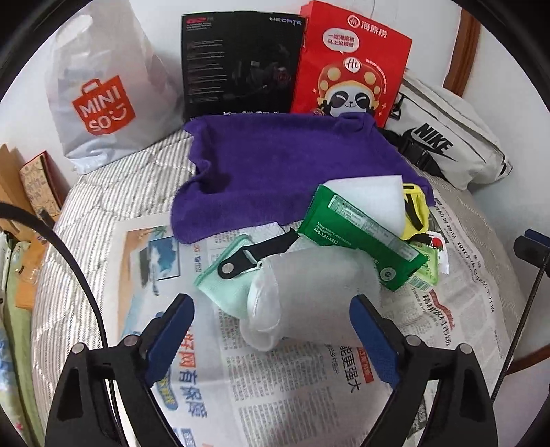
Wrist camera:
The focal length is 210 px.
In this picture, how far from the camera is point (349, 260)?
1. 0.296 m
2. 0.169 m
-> 2
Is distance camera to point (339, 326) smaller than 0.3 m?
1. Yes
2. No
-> 1
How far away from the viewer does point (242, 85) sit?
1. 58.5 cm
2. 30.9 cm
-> 2
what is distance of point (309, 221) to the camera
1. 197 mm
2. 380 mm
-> 1
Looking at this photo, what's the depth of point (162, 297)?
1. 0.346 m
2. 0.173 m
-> 2
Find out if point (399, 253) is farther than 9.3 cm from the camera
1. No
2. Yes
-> 2
